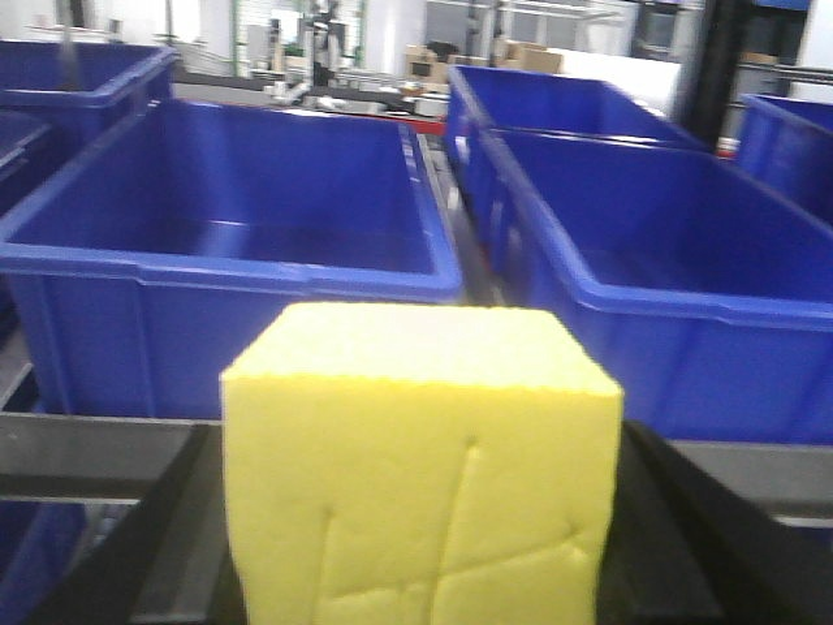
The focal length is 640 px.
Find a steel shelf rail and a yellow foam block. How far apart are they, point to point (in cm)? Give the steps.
Steel shelf rail: at (80, 456), depth ~ 53.5 cm
Yellow foam block: at (423, 483), depth ~ 8.4 cm
Gap across the image ~ 29.8 cm
Depth gap = 53.5 - 8.4 = 45.1 cm
Straight-line distance = sqrt(gap across the image**2 + depth gap**2) = sqrt(29.8**2 + 45.1**2) = 54.1 cm
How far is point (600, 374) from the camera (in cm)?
8.8
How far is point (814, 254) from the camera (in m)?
0.732
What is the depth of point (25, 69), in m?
1.133
